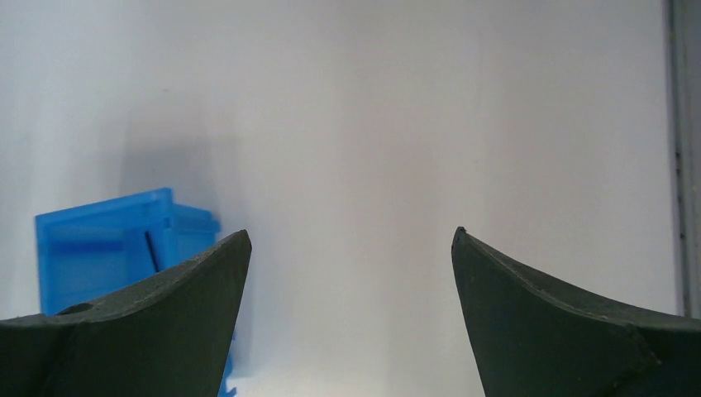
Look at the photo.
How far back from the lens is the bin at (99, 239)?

435 mm

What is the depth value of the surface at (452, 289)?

427 mm

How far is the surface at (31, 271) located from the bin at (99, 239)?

149 mm

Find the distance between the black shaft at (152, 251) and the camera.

465 mm

